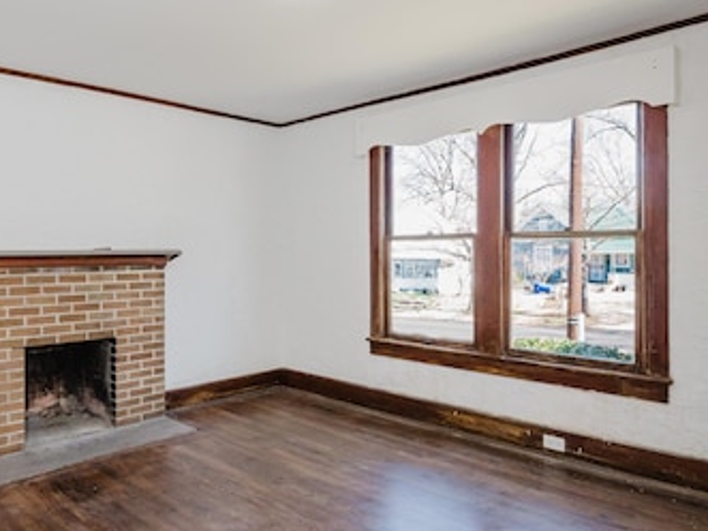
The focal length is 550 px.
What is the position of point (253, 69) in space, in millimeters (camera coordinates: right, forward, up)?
(-690, 3594, 1293)

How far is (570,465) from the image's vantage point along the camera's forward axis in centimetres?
354

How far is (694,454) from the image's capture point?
10.8 feet

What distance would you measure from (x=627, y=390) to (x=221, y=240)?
123 inches

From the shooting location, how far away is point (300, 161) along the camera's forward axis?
5.07 m

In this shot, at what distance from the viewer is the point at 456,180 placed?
428cm

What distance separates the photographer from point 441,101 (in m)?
4.14

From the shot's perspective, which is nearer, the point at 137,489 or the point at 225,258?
the point at 137,489

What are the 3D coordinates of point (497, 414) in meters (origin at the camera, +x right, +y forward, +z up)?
(0.92, 3.96, -1.01)

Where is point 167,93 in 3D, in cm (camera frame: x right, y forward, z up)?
(-143, 402, 131)

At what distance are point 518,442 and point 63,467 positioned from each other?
9.43 ft

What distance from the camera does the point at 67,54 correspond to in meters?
3.11

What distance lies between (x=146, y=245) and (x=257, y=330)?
137 centimetres

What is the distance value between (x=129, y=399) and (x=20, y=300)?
3.54 feet

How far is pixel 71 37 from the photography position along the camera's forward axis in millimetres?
2871

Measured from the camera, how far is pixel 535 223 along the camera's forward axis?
391cm

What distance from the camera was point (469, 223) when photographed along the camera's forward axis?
4.18 meters

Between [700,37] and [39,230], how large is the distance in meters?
4.06

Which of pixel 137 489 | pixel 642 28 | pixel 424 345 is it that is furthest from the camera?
pixel 424 345

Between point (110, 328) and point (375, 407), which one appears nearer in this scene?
point (110, 328)

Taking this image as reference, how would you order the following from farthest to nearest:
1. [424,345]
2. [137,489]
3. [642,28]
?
[424,345] → [642,28] → [137,489]

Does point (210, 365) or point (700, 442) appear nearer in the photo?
point (700, 442)

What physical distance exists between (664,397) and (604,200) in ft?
3.84
